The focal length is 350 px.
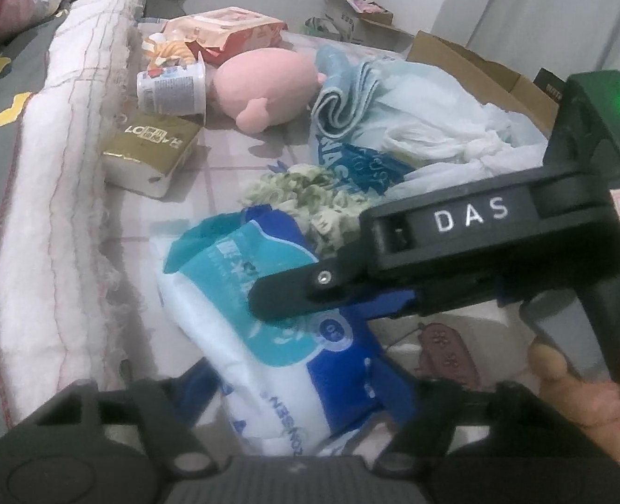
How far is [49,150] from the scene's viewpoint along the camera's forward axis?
0.160 m

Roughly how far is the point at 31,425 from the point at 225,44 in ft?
1.459

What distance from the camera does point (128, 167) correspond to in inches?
8.38

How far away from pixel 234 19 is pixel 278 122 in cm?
24.9

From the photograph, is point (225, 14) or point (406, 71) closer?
point (406, 71)

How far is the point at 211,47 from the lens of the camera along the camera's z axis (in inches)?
14.74

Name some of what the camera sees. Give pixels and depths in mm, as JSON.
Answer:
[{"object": "tiled floor", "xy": [223, 157], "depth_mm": 283}, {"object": "pink plush", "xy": [269, 82], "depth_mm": 271}]

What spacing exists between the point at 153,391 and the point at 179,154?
194 mm

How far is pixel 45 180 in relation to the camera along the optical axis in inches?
5.80

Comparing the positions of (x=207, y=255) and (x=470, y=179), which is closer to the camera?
(x=207, y=255)

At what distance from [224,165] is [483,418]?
0.257 metres

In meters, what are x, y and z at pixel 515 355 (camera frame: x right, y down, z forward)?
(0.164, 0.079, 0.234)

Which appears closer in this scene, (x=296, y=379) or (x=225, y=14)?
(x=296, y=379)

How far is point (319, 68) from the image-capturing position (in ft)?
1.073

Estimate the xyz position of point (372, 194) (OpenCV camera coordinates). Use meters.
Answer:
(0.046, -0.042, 0.251)

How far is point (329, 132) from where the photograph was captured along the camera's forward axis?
295 millimetres

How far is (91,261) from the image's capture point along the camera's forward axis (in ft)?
0.486

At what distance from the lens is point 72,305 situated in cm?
12.1
